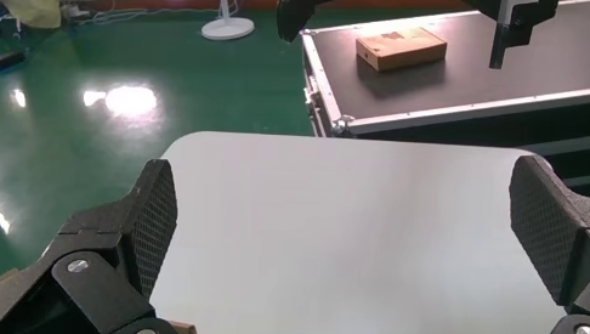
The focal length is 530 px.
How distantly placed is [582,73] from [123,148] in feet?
5.500

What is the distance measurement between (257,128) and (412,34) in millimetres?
867

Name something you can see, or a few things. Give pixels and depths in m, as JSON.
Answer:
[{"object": "black case", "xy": [545, 80], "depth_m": 1.412}]

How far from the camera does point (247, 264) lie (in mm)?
631

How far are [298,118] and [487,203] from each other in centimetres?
166.8

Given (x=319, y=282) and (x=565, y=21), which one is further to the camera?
(x=565, y=21)

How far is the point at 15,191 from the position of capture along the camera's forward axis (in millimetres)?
1942

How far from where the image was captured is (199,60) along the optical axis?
2.894 meters

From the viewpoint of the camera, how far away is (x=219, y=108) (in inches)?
95.59

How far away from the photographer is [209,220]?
2.275ft

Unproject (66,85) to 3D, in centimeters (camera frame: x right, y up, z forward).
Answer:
(-113.9, 40.7, 264.3)

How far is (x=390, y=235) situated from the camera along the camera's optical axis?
0.676 metres

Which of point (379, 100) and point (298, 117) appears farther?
point (298, 117)

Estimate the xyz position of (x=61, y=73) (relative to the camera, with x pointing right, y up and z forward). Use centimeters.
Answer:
(-122.0, 49.0, 276.8)

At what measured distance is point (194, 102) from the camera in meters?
2.489

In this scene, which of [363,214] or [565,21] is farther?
[565,21]

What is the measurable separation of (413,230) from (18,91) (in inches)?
97.42

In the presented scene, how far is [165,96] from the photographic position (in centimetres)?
253.7
